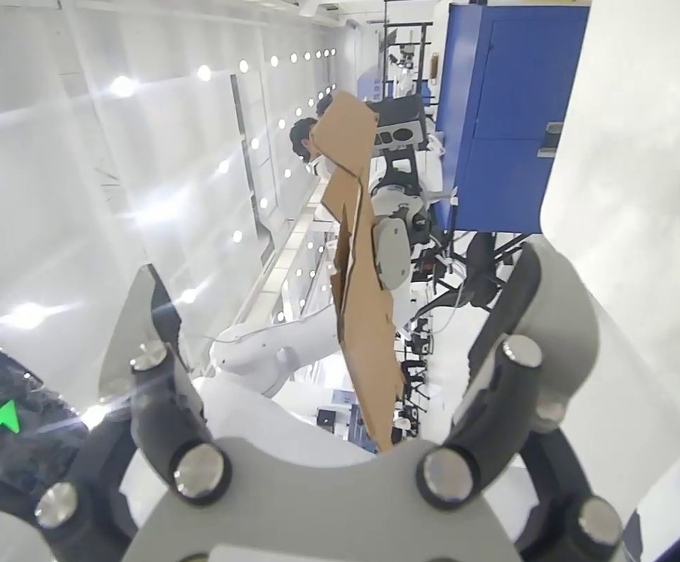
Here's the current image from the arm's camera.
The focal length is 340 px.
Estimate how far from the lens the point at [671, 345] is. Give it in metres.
0.382 m

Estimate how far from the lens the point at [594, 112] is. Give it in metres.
0.509 m

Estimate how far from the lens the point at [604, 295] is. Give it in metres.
0.496 m

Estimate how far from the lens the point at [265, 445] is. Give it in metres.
0.407 m

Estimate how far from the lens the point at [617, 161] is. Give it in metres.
0.466 m

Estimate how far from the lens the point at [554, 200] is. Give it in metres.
0.632 m

